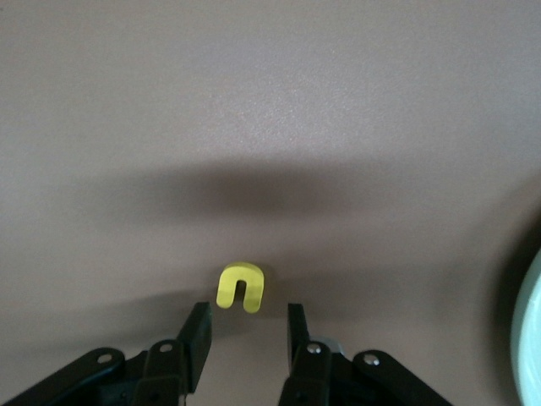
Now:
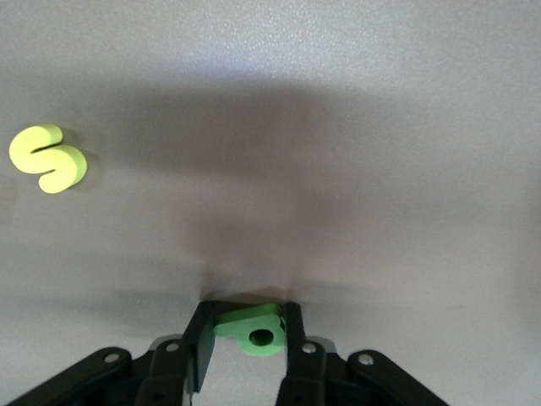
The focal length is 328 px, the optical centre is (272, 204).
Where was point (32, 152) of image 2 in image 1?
out of view
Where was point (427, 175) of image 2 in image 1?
hidden
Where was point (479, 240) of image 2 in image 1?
hidden
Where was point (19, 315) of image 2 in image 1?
out of view
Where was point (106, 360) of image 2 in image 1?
on the gripper
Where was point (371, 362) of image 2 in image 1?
on the gripper
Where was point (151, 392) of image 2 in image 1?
on the gripper
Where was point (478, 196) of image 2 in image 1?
hidden
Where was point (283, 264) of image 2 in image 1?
out of view
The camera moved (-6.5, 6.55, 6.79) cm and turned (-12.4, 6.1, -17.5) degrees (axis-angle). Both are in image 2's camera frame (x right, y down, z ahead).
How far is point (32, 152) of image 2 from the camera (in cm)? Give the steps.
Same point in image 1: out of view, so can't triangulate
Depth ≈ 12.2 cm
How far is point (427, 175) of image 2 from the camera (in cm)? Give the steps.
Same point in image 1: hidden, so can't triangulate
Depth ≈ 13.4 cm
